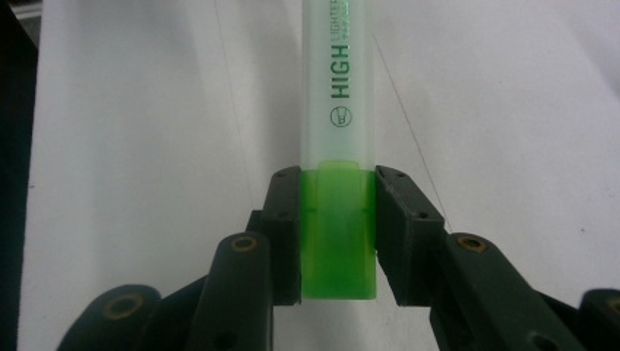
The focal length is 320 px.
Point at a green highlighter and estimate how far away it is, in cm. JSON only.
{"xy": [337, 122], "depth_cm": 8.9}
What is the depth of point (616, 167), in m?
0.167
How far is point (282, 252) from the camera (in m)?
0.074
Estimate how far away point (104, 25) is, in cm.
19.6
